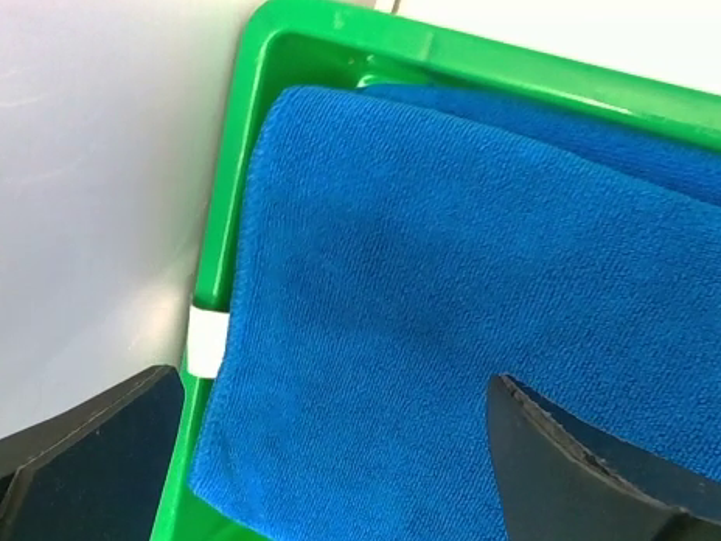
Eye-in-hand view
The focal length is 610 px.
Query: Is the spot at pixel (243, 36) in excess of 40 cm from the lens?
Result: no
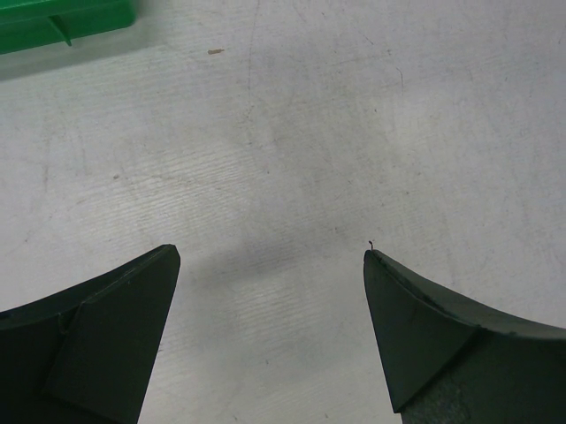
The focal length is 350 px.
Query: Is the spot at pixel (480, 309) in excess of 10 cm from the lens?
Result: no
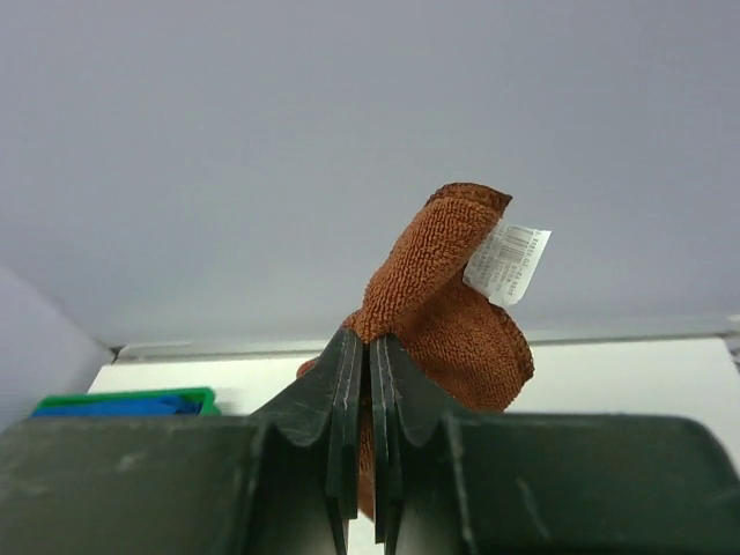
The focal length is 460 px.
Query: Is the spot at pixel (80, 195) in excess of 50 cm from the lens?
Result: yes
